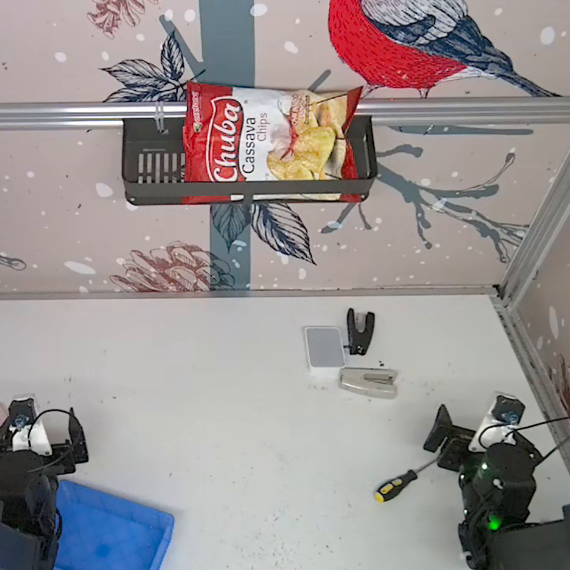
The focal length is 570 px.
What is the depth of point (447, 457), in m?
0.851
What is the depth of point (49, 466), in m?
0.816
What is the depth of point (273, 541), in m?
0.893
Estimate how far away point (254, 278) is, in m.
1.258
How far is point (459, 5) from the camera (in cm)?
85.3
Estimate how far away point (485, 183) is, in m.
1.083
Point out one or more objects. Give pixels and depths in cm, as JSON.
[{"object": "beige stapler", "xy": [376, 382], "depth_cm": 106.2}, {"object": "red cassava chips bag", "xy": [234, 133], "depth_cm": 89.2}, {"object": "black stapler", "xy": [358, 339], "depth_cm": 113.4}]
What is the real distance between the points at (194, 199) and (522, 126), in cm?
58.5
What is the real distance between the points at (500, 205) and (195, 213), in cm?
58.8
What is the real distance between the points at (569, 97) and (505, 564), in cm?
76.2
